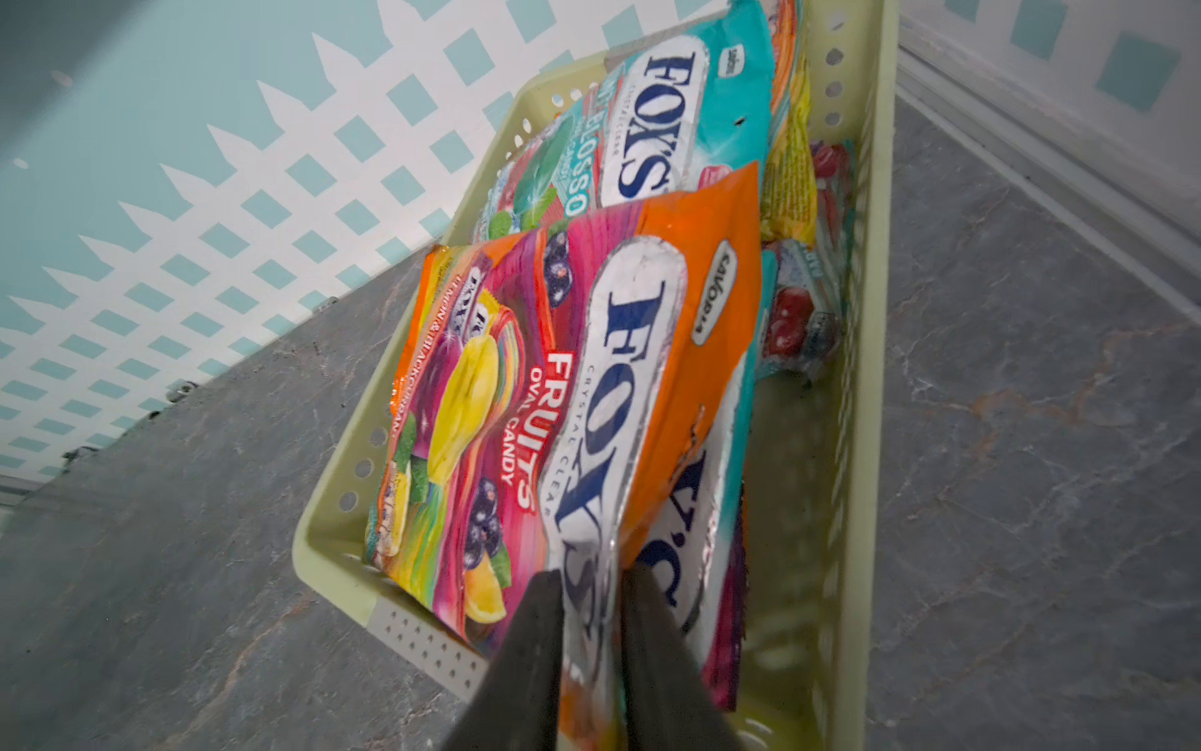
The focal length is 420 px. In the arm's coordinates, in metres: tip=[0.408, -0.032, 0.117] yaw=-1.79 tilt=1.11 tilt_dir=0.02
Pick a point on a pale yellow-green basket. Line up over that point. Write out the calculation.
Pale yellow-green basket: at (815, 431)
Spot straight below the gripper: (594, 604)
Gap right in the picture ≈ 0.062 m
Gap up in the picture ≈ 0.071 m
Picture right, in the arm's axes = (cos(yaw), sin(yaw)) = (cos(-1.79), sin(-1.79)) = (-0.217, -0.976)
Picture up, in the arm's axes = (-sin(yaw), cos(yaw)) = (0.976, -0.217)
Move = gap right * picture right + gap up * picture up = 0.062 * (-0.217, -0.976) + 0.071 * (0.976, -0.217) = (0.056, -0.076) m
Target = tip + move = (0.408, -0.032) + (0.056, -0.076) = (0.464, -0.108) m
Distance to move = sqrt(0.056^2 + (-0.076)^2) = 0.094 m
Lined up to begin with (within 0.02 m)? 0.094 >= 0.02, so no
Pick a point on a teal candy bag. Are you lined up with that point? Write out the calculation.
Teal candy bag: at (673, 121)
Spot straight below the gripper: (594, 604)
Gap right in the picture ≈ 0.035 m
Gap up in the picture ≈ 0.151 m
Picture right, in the arm's axes = (cos(yaw), sin(yaw)) = (cos(-1.79), sin(-1.79)) = (-0.217, -0.976)
Picture up, in the arm's axes = (-sin(yaw), cos(yaw)) = (0.976, -0.217)
Move = gap right * picture right + gap up * picture up = 0.035 * (-0.217, -0.976) + 0.151 * (0.976, -0.217) = (0.140, -0.067) m
Target = tip + move = (0.408, -0.032) + (0.140, -0.067) = (0.548, -0.099) m
Distance to move = sqrt(0.140^2 + (-0.067)^2) = 0.155 m
Lined up (within 0.02 m)? 0.155 >= 0.02, so no
